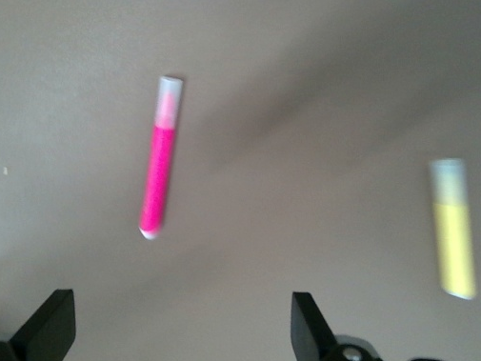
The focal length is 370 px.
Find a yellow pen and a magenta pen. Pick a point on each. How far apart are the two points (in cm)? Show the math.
Yellow pen: at (453, 229), depth ≈ 30.4 cm
Magenta pen: at (159, 158), depth ≈ 29.7 cm
Difference in the image plane ≈ 25.0 cm
Depth difference = 30.4 - 29.7 = 0.7 cm
Total distance = √(difference in the image plane² + depth difference²) = √(25.0² + 0.7²) = 25.0 cm
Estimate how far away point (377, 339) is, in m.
0.361
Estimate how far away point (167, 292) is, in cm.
35.1
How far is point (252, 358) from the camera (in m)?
0.378
